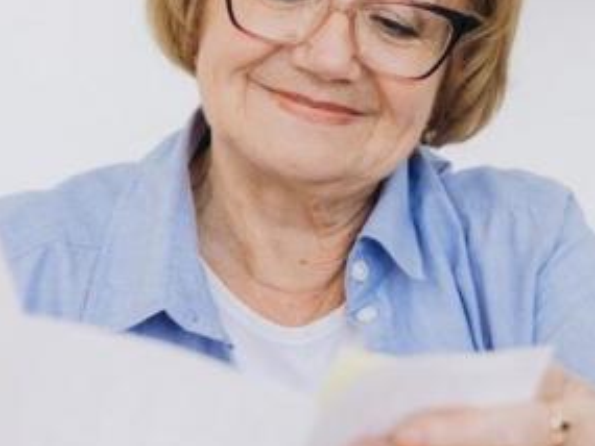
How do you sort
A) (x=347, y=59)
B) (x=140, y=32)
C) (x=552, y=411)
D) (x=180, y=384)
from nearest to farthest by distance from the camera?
(x=180, y=384)
(x=552, y=411)
(x=347, y=59)
(x=140, y=32)

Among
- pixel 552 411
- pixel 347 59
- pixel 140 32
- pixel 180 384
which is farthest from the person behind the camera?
pixel 140 32

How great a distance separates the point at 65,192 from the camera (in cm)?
137

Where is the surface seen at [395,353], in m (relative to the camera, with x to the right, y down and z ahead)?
(0.08, 0.10, 1.36)

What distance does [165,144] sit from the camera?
1.40 metres

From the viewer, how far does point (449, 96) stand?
5.01 ft

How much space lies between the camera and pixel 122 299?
129 centimetres

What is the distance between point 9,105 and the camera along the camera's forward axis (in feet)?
8.53

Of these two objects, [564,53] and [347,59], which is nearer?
[347,59]

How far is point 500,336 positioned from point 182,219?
264 mm

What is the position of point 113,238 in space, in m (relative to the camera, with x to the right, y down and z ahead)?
(-0.14, 0.01, 1.33)

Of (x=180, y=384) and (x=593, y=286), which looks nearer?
(x=180, y=384)

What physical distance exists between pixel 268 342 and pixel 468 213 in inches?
7.7

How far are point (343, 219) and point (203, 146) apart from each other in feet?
0.44

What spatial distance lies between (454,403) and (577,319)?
55 centimetres

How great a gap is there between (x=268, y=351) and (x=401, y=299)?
113mm

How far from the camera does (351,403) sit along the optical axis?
722 mm

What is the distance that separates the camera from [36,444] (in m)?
0.74

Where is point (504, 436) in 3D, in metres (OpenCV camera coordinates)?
(0.09, 0.10, 0.79)

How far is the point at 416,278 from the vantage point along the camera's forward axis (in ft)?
4.53

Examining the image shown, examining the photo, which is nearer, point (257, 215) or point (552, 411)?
point (552, 411)

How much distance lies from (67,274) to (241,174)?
7.0 inches

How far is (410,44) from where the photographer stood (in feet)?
4.39
